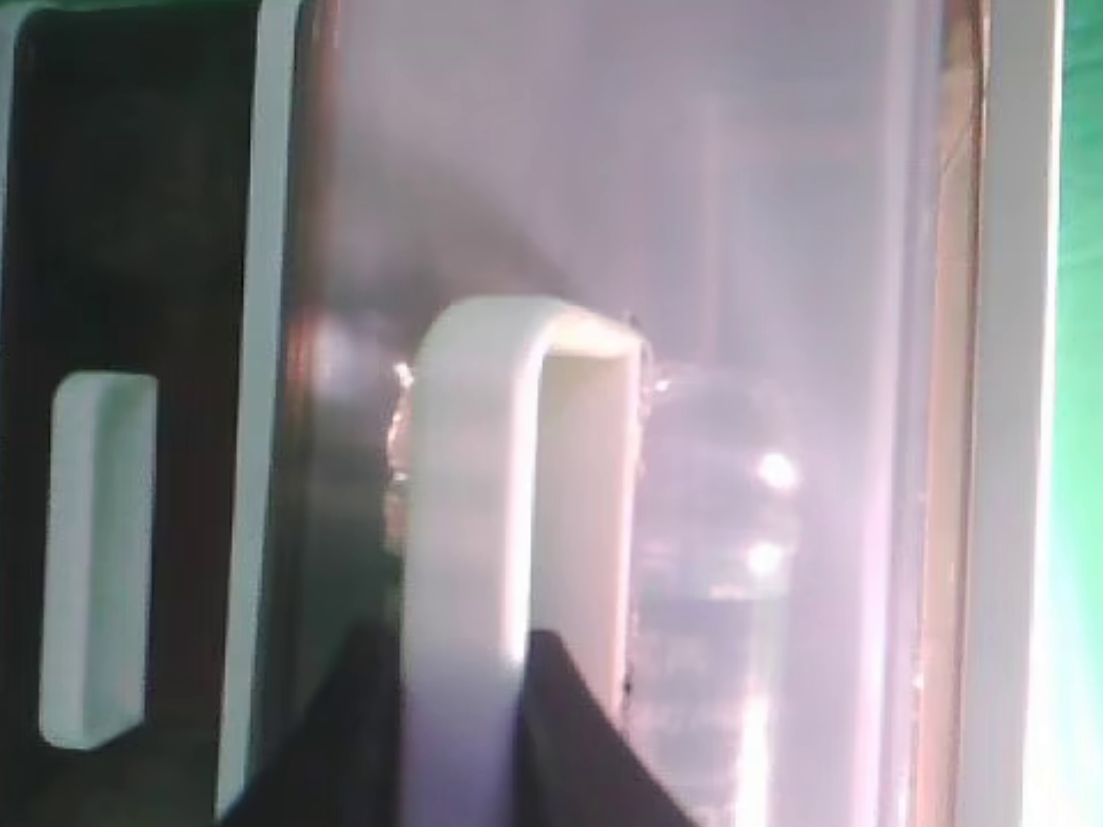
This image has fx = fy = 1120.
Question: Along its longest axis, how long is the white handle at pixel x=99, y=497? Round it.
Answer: About 8 cm.

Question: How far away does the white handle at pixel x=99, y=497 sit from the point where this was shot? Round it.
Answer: About 26 cm.

